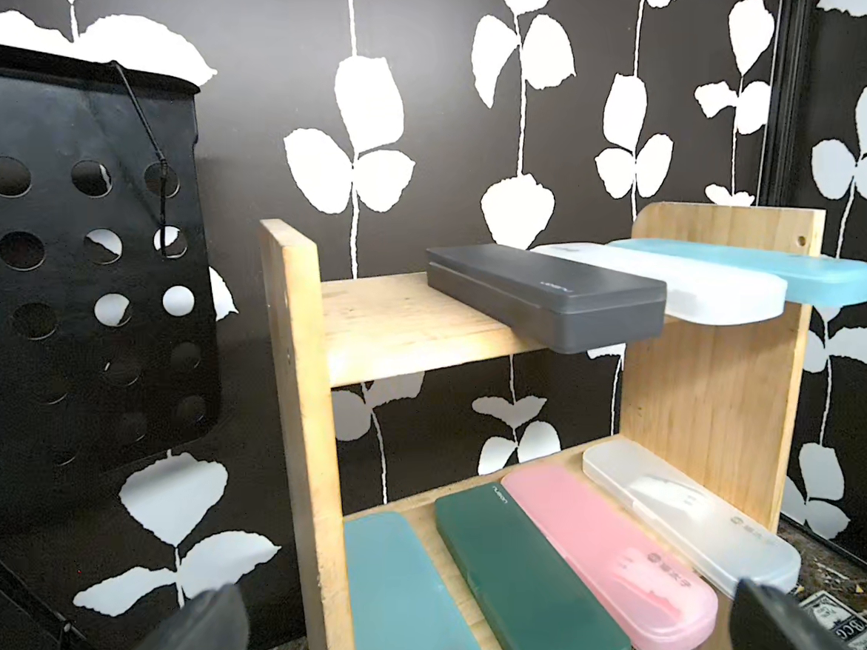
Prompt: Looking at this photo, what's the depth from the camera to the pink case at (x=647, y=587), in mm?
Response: About 364 millimeters.

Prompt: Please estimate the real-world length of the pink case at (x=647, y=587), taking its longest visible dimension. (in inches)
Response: About 7.9 inches.

